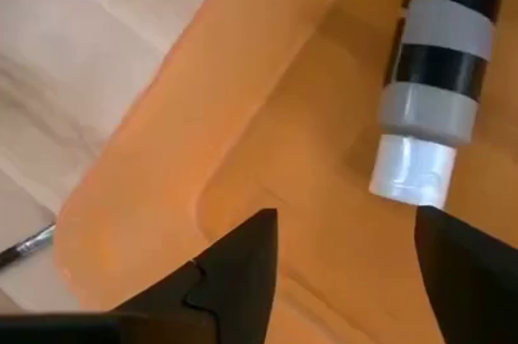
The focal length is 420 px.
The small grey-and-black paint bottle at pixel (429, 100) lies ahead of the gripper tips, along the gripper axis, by 4.0 centimetres.
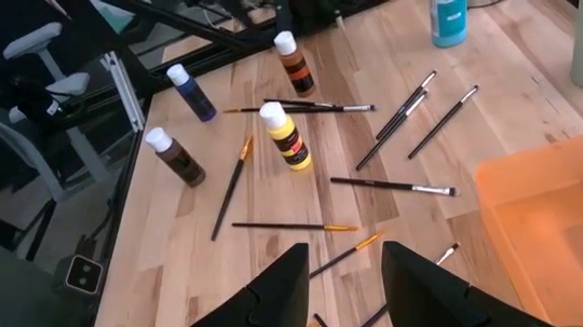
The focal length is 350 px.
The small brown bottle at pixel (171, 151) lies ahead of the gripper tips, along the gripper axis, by 35.9 centimetres.
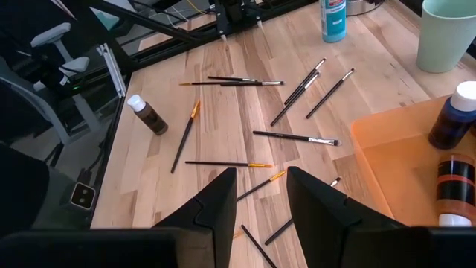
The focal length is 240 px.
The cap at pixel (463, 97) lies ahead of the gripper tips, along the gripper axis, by 16.8 centimetres.
